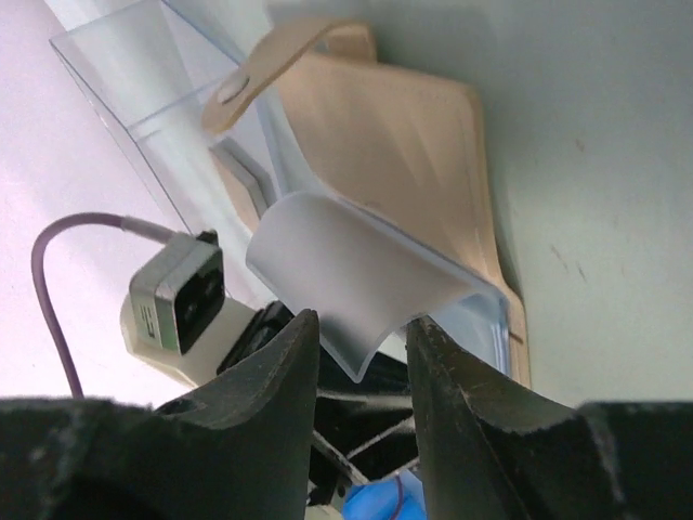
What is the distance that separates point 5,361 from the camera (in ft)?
2.449

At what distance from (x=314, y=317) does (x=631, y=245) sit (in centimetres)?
8.1

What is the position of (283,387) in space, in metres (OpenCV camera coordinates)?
(-0.011, 0.023, 0.085)

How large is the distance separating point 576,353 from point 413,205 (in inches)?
2.79

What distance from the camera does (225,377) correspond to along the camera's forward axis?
0.091 m

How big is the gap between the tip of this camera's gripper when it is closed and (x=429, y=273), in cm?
2.5

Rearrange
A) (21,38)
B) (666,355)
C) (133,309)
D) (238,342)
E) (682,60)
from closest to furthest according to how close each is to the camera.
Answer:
(682,60) < (666,355) < (133,309) < (238,342) < (21,38)

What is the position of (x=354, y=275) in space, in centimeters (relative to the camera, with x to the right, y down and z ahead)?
(0.3, 0.5, 15.3)

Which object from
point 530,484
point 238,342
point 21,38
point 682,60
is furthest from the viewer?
point 21,38

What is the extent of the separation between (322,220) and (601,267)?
0.094 m

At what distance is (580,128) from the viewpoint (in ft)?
0.305

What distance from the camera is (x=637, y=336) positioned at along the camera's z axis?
11.6 cm

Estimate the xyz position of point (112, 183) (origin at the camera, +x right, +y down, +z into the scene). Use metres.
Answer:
(-0.389, -0.127, 0.787)

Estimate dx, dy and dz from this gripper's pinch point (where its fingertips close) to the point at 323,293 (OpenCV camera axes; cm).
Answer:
(-1.3, -0.7, 0.8)

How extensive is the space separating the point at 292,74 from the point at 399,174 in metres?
0.059

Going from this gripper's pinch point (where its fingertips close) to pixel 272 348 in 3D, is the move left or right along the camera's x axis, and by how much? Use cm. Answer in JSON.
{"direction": "left", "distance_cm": 2.2}

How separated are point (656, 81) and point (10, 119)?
0.880 metres

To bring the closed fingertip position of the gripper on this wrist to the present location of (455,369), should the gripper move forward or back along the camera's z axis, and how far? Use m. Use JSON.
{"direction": "back", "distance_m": 0.057}

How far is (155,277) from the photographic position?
20.5 centimetres

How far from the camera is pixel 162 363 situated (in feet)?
0.715

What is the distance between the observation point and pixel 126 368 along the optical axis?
0.820 metres

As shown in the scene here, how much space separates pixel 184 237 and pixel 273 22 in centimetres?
10.6

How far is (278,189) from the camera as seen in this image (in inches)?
11.82

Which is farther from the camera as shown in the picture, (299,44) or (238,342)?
(238,342)

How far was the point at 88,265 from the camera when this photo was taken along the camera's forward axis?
78.4cm

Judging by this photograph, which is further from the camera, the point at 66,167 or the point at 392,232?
the point at 66,167
